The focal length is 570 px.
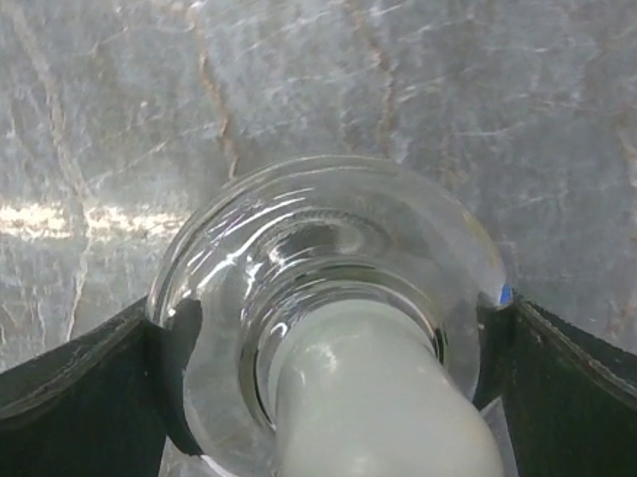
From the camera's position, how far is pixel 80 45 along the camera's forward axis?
0.167 meters

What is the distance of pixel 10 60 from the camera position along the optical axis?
6.62 inches

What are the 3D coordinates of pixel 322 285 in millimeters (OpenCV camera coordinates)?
(1, 9, 115)

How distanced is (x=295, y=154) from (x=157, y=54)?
50mm

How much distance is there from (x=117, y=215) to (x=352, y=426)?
125mm

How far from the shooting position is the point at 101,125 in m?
0.171

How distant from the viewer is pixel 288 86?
169 mm

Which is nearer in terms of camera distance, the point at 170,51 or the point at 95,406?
the point at 95,406

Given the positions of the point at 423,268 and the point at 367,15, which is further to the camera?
the point at 367,15

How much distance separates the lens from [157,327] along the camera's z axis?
0.122 meters

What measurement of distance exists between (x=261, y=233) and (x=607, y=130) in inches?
4.66

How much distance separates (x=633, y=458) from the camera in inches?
2.97

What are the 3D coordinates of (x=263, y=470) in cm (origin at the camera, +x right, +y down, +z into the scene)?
(-1.1, 4.9, 12.1)

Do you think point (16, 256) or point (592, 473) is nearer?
point (592, 473)

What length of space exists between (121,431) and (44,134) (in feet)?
0.340

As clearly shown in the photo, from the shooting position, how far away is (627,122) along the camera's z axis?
171mm

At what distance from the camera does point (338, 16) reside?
0.166 meters
